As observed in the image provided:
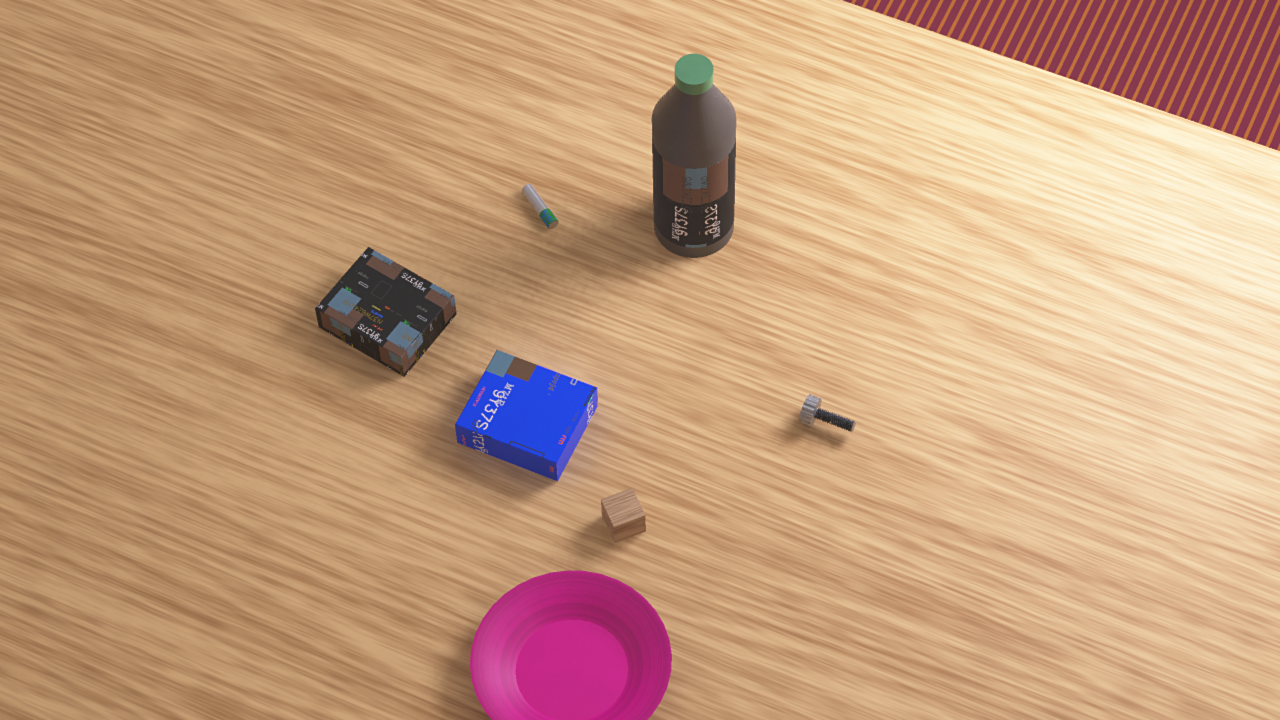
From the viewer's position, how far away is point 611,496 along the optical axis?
2217 mm

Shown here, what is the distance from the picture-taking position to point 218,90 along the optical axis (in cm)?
246.4

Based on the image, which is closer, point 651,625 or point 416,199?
point 651,625

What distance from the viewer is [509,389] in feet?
7.435

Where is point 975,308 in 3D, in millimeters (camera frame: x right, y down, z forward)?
(272, -42, 2335)

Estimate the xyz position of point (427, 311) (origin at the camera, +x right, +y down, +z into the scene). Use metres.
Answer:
(-0.170, -0.039, 2.306)

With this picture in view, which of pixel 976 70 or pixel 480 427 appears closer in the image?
pixel 480 427

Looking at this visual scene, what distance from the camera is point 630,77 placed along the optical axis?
8.085 feet

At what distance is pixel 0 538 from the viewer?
2236 millimetres

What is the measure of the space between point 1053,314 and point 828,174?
0.226 m

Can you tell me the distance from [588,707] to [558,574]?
0.107m

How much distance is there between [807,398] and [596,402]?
16.7cm

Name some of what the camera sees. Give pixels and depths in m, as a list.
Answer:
- plate (571,651): 2.172 m
- cube (623,515): 2.208 m

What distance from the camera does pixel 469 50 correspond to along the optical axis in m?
2.482

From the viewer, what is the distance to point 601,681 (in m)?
2.159

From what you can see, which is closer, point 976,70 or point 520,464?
point 520,464

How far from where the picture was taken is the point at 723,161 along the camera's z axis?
89.22 inches

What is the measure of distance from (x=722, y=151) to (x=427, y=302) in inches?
10.57
